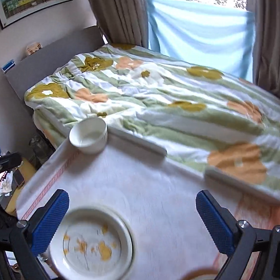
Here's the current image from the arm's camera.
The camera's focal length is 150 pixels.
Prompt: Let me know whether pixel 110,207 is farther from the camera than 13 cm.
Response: yep

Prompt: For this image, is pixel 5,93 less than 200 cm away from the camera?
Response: yep

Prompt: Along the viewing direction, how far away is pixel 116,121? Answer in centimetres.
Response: 72.5

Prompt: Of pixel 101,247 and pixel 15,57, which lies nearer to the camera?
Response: pixel 101,247

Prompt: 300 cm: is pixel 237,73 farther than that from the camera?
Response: nope

